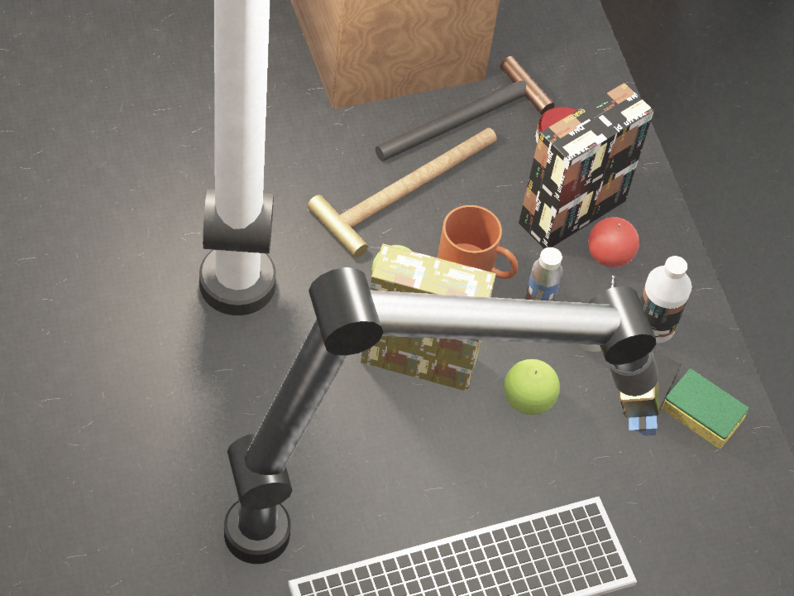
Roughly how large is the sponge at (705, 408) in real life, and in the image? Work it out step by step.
Actual span ≈ 10.1 cm
Edge pixels: (674, 387), (736, 429)
Span in the image = √((736 - 674)² + (429 - 387)²) = 75 px
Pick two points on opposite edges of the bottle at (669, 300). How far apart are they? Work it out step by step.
Actual span ≈ 6.0 cm
Edge pixels: (643, 290), (684, 306)
Span in the image = √((684 - 643)² + (306 - 290)²) = 44 px
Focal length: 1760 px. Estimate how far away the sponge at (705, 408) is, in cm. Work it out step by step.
Depth = focal length × actual span / span in the image = 1760 × 10.1 / 75 = 237.0 cm
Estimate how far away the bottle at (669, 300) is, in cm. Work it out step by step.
Depth = focal length × actual span / span in the image = 1760 × 6.0 / 44 = 240.0 cm
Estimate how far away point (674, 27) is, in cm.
414.3
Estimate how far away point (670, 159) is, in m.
3.91
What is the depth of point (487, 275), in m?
2.30
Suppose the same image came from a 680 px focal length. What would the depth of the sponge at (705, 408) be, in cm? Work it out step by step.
Depth = focal length × actual span / span in the image = 680 × 10.1 / 75 = 91.6 cm
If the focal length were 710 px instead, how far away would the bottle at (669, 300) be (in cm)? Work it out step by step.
Depth = focal length × actual span / span in the image = 710 × 6.0 / 44 = 96.8 cm
